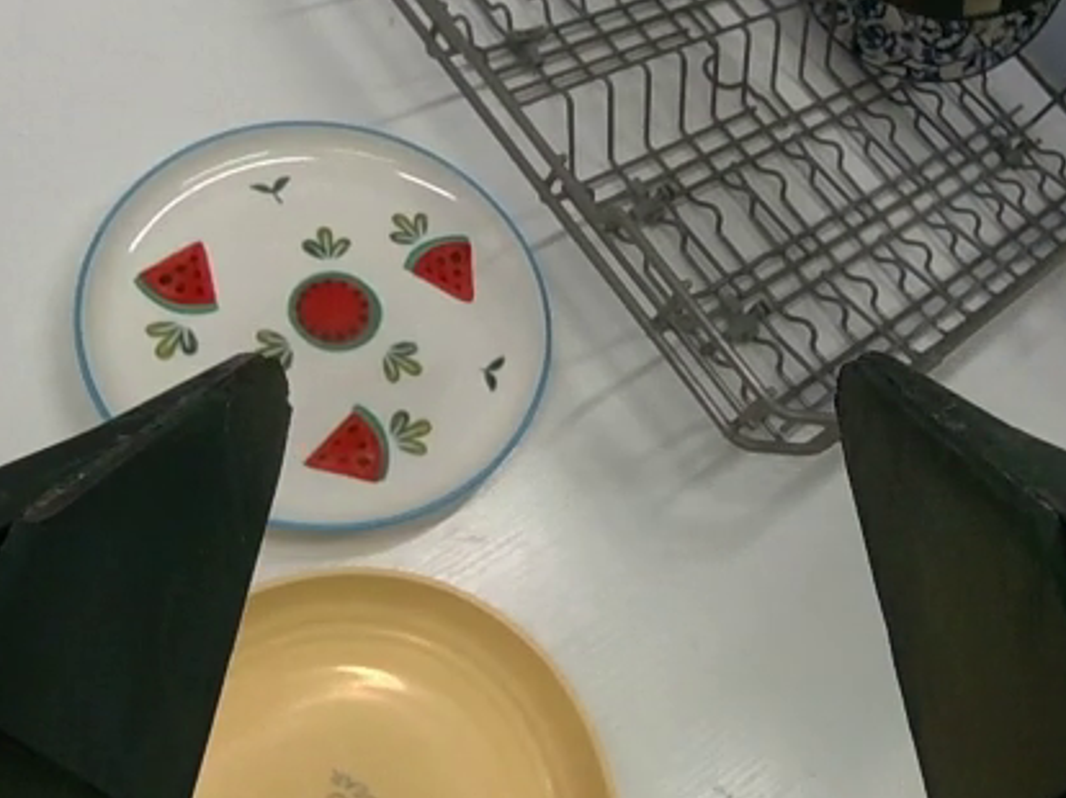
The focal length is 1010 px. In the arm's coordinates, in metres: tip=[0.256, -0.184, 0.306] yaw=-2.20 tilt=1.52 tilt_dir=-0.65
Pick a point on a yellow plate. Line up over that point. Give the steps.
Yellow plate: pixel (397, 724)
Spot straight below the gripper: (335, 733)
Gap right in the picture ≈ 0.023 m
Gap up in the picture ≈ 0.004 m
Picture right, in the arm's axes = (cos(yaw), sin(yaw)) = (cos(-2.20), sin(-2.20)) = (-0.589, -0.808)
Picture up, in the arm's axes = (-sin(yaw), cos(yaw)) = (0.808, -0.589)
Move = gap right · picture right + gap up · picture up = 0.023 · (-0.589, -0.808) + 0.004 · (0.808, -0.589) = (-0.010, -0.021) m
Goal = tip + move = (0.256, -0.184) + (-0.010, -0.021) = (0.246, -0.205) m
Length of the move = √((-0.010)² + (-0.021)²) = 0.023 m
Already lined up (within 0.02 m)? 0.023 ≥ 0.02, so no
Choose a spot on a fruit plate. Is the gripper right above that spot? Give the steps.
Fruit plate: pixel (328, 248)
Spot straight below the gripper: (335, 733)
Gap right in the picture ≈ -0.034 m
Gap up in the picture ≈ 0.209 m
Picture right, in the arm's axes = (cos(yaw), sin(yaw)) = (cos(-2.20), sin(-2.20)) = (-0.589, -0.808)
Picture up, in the arm's axes = (-sin(yaw), cos(yaw)) = (0.808, -0.589)
Move = gap right · picture right + gap up · picture up = -0.034 · (-0.589, -0.808) + 0.209 · (0.808, -0.589) = (0.189, -0.096) m
Goal = tip + move = (0.256, -0.184) + (0.189, -0.096) = (0.445, -0.280) m
Length of the move = √(0.189² + (-0.096)²) = 0.212 m
Lined up (within 0.02 m)? 0.212 ≥ 0.02, so no
